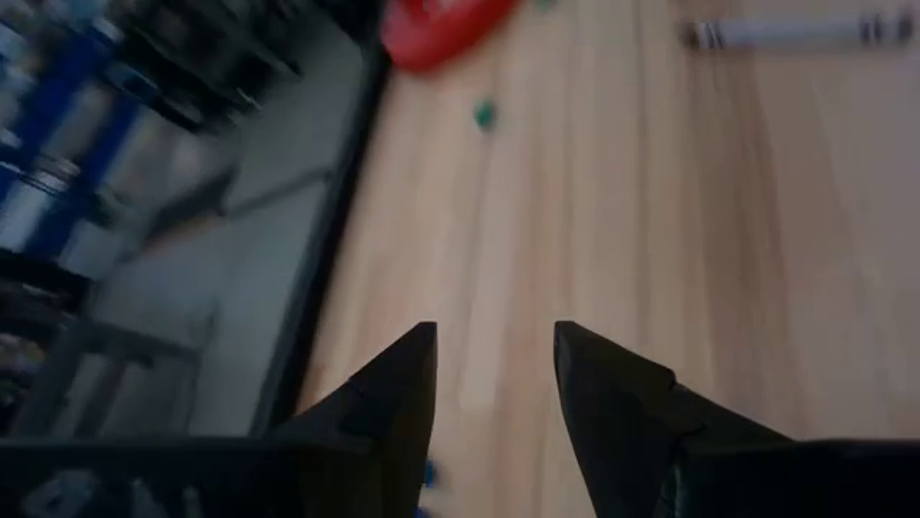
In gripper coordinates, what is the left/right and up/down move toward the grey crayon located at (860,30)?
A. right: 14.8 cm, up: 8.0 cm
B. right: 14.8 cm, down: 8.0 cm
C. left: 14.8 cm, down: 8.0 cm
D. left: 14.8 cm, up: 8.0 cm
A.
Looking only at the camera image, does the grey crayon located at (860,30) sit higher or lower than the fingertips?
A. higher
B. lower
A.
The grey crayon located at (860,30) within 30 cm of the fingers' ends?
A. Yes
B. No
A.
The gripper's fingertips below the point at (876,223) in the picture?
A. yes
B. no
A.
